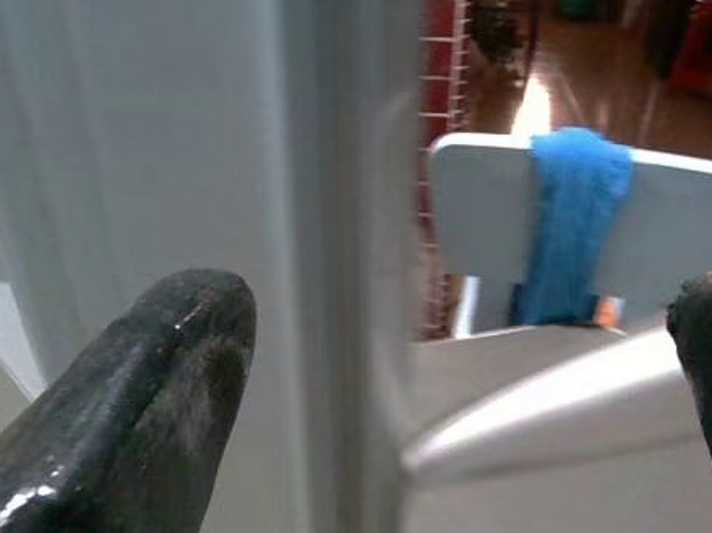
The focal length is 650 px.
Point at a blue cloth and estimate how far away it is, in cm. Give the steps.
Position in the image: (573, 217)
Edge pixels: (562, 322), (585, 128)
Size in pixels = sqrt((585 - 562)^2 + (322 - 128)^2) = 195 px
Physical size: about 24.4 cm
Distance = focal length * physical size / size in pixels = 650 * 24.4 / 195 = 81.3 cm
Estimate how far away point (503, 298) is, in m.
0.856
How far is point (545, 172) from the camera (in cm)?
74.7
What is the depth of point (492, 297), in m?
0.859
